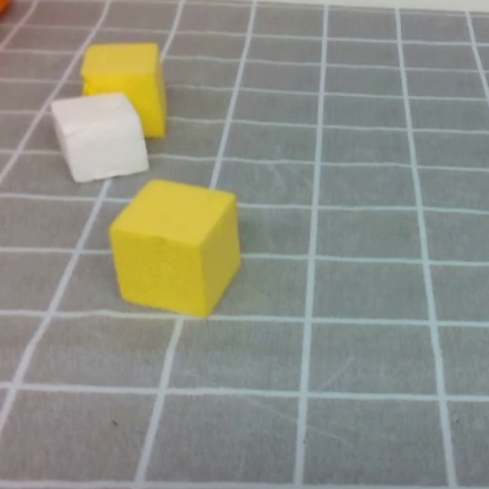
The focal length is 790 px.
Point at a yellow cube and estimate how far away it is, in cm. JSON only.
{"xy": [175, 235], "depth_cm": 28.6}
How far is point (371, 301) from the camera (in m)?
0.319
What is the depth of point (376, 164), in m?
0.401
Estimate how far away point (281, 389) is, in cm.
28.0
